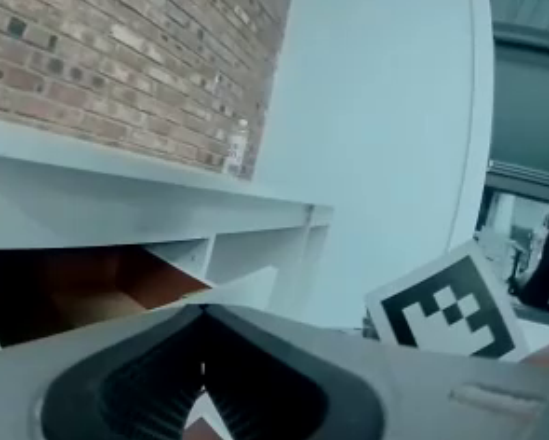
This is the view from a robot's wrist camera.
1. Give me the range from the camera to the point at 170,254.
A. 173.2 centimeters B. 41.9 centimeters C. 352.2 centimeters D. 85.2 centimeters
B.
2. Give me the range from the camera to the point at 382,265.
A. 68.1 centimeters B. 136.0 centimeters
B.
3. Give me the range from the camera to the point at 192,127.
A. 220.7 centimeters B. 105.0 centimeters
B.
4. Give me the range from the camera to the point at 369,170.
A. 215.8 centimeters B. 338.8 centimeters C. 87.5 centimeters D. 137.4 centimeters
D.
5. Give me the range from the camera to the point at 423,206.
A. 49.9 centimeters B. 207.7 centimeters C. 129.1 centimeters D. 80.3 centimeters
C.
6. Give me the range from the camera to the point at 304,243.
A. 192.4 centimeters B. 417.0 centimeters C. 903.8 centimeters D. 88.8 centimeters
D.
